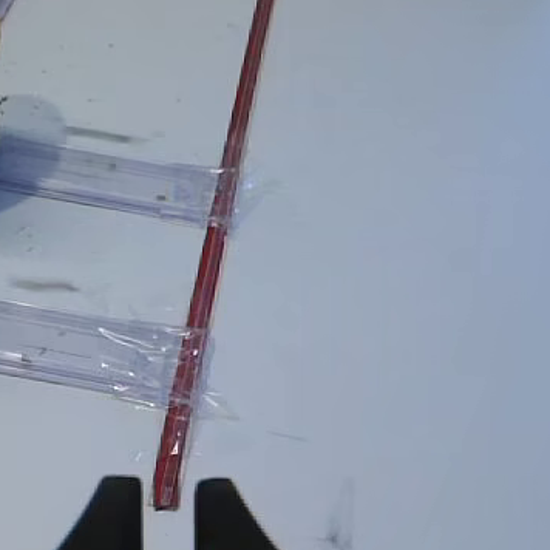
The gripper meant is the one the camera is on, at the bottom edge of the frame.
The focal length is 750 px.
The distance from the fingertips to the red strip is 256 mm.
